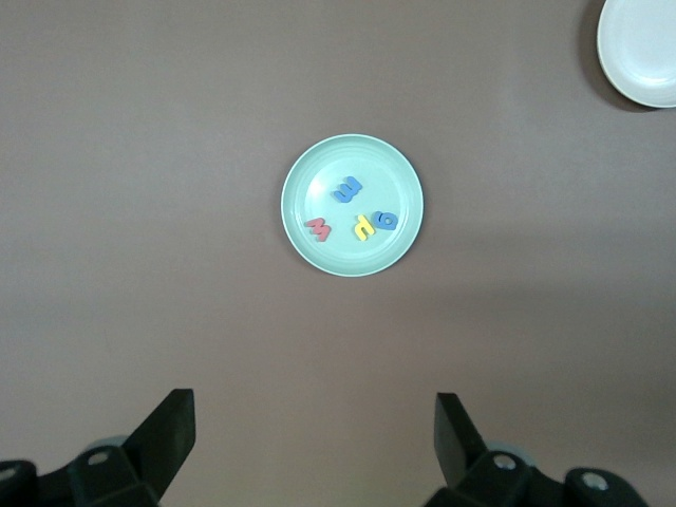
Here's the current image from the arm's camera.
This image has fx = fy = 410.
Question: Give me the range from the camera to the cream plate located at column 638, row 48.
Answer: 0.551 metres

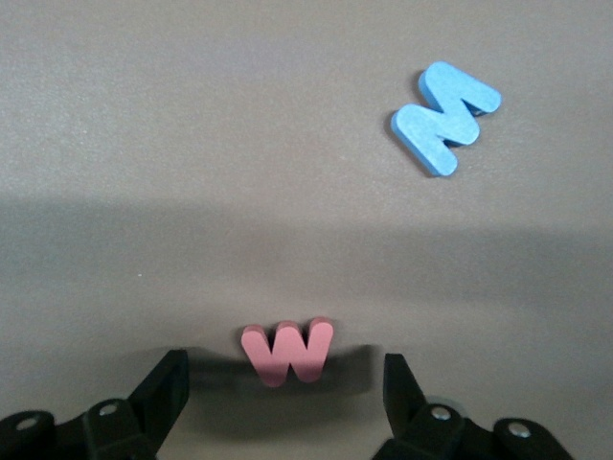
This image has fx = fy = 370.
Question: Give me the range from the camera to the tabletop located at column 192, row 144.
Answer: 0.141 metres

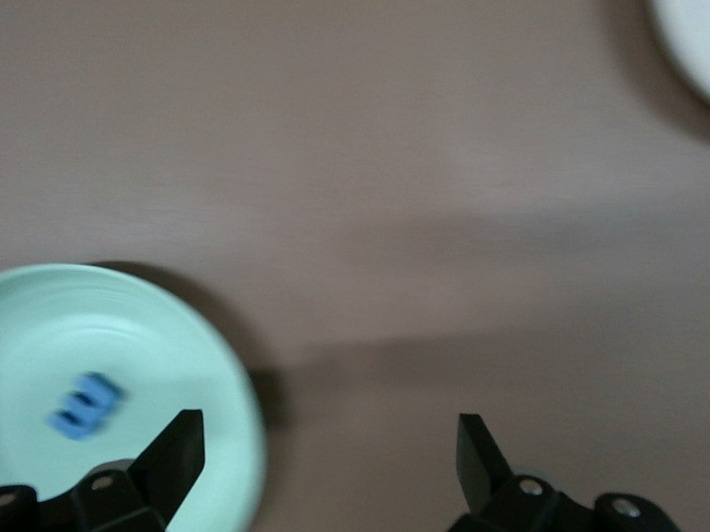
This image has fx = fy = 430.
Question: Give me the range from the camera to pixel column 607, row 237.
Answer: 0.256 metres

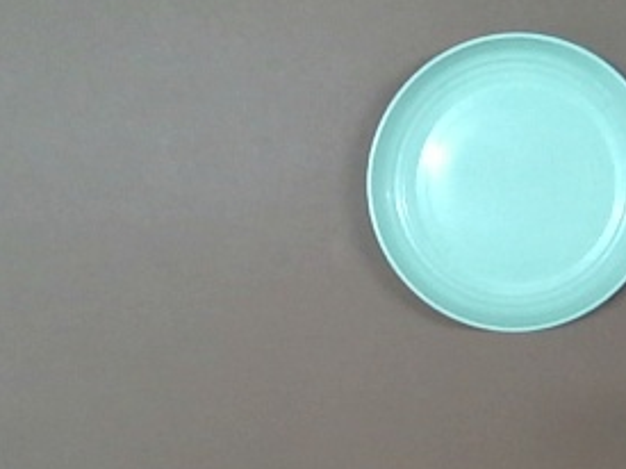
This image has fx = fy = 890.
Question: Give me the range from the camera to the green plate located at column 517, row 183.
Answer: 0.606 metres

